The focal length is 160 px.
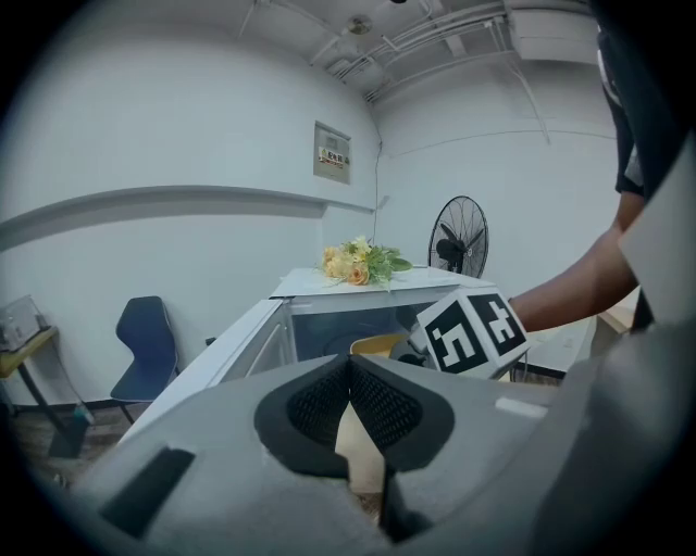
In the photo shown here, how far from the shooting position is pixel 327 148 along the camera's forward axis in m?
1.343

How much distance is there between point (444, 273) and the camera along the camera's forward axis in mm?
408

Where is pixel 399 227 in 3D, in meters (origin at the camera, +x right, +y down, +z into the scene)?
(0.565, -0.541, 1.733)

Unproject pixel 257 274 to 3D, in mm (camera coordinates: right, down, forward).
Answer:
(-734, -16, 1223)

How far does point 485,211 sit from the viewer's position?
112.7 cm

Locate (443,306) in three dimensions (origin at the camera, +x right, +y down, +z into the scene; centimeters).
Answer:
(8.1, 2.6, 12.8)

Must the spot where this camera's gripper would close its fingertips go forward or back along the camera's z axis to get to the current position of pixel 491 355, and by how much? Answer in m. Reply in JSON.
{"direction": "back", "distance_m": 0.030}

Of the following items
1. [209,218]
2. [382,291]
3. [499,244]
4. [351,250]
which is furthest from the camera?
[499,244]

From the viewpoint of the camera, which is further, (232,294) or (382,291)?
(232,294)

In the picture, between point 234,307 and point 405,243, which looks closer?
point 234,307

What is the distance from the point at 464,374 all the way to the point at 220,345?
19.1 cm

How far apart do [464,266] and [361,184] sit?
133.4 centimetres

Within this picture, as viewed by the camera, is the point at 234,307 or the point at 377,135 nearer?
the point at 234,307

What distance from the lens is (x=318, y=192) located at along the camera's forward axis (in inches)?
52.21

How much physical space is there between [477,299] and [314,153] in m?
1.662

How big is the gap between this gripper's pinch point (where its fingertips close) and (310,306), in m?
0.151

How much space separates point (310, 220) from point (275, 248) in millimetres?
419

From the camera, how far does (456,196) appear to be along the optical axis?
1281mm

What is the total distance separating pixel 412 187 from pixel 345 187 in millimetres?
721

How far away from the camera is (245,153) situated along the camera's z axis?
87.1 cm

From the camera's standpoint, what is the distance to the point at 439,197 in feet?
4.554

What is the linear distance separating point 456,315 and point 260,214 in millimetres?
1409

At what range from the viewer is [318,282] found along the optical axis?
305 millimetres

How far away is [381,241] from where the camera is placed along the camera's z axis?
6.267 ft

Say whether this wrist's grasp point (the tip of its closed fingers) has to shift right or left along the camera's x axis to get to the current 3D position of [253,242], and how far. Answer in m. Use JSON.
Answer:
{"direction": "left", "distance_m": 0.748}

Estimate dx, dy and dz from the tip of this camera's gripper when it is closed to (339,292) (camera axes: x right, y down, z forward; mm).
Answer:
(-21, -28, 142)

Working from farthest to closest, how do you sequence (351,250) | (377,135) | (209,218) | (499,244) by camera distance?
(377,135), (499,244), (209,218), (351,250)
